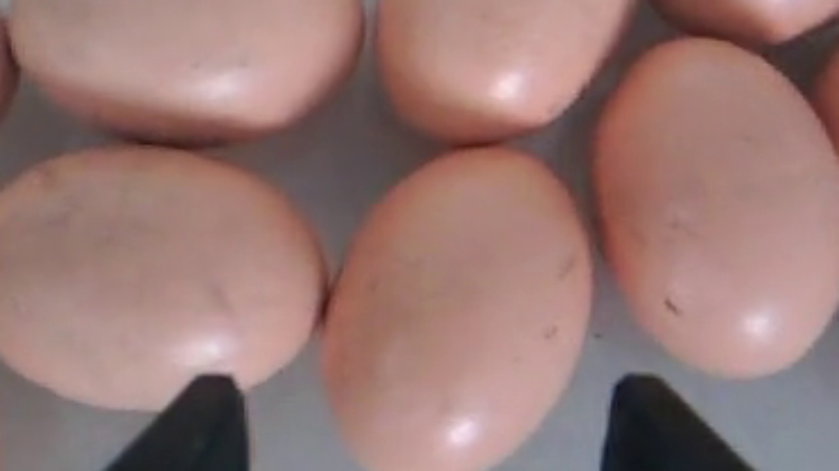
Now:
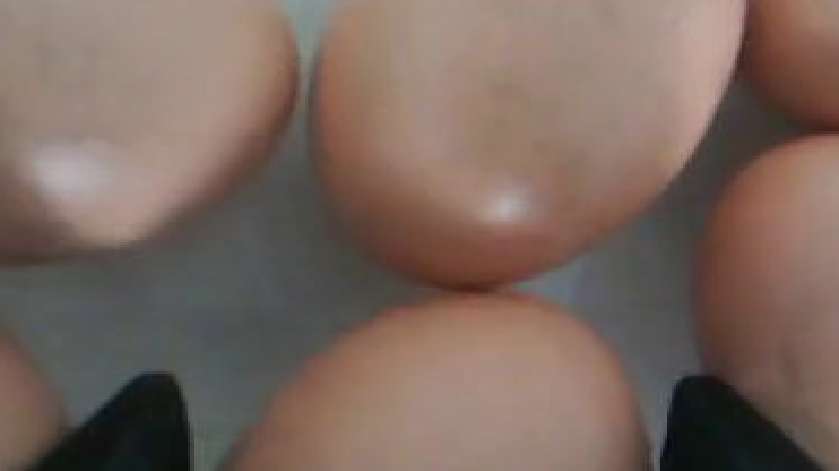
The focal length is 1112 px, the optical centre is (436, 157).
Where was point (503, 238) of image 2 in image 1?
[491, 108]
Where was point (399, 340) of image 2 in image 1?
[433, 171]
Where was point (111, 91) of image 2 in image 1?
[260, 37]
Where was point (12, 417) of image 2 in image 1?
[222, 221]
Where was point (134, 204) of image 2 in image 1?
[276, 102]
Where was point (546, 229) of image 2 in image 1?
[516, 101]
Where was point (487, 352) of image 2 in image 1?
[484, 172]
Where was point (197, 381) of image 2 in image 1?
[316, 223]
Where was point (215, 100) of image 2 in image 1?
[317, 39]
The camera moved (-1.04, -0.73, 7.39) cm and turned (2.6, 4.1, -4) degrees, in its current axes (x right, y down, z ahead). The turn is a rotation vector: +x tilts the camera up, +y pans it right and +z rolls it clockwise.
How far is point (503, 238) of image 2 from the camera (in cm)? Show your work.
Match in image 1: (491, 108)
Lens distortion: small
With the camera's turn undone = (491, 108) rotated by (-2.6, -4.1, 4) degrees = (413, 160)
Disparity in x = 413 - 503 = -90 px
Pixels from centre = 413 - 436 = -23 px
Depth = (focal length × move right - pixels from centre × move ahead) / disparity = (1112 × (-1.04) - (-23) × 7.39) / (-90) = (-1156.48 - (-169.97)) / (-90) = -986.51 / (-90) = 11.0 cm
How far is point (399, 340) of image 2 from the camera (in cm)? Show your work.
Match in image 1: (433, 171)
Lens distortion: small
With the camera's turn undone = (433, 171) rotated by (-2.6, -4.1, 4) degrees = (351, 219)
Disparity in y = 219 - 340 = -121 px
Pixels from centre = 219 - 157 = 62 px
Depth = (focal length × move down - pixels from centre × move ahead) / disparity = (1112 × (-0.73) - 62 × 7.39) / (-121) = (-811.76 - 458.18) / (-121) = -1269.94 / (-121) = 10.5 cm
